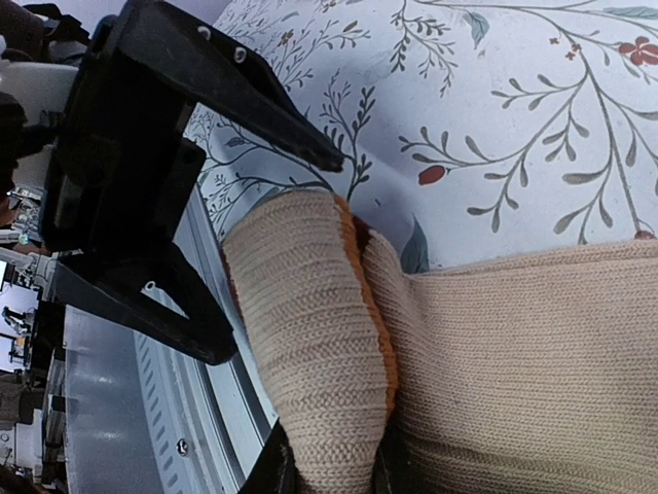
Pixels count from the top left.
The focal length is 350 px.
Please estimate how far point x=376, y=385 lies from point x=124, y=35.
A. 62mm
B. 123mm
B. 123mm
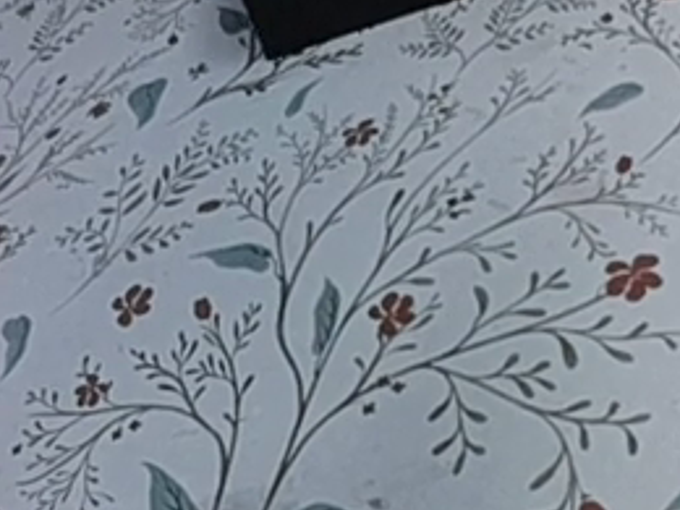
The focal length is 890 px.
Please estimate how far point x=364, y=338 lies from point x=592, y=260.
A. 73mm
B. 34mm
A. 73mm
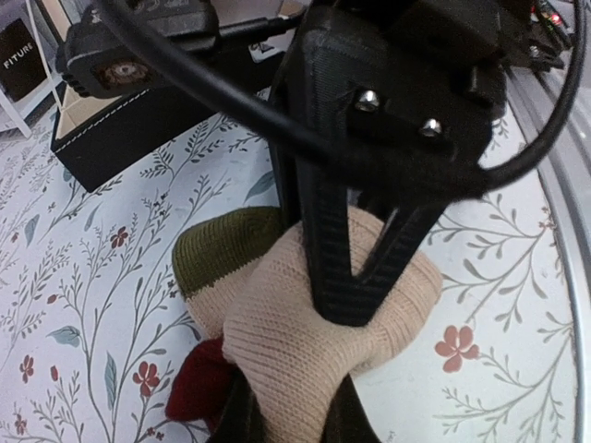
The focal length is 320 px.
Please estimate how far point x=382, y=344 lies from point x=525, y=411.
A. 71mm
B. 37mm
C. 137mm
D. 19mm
A. 71mm
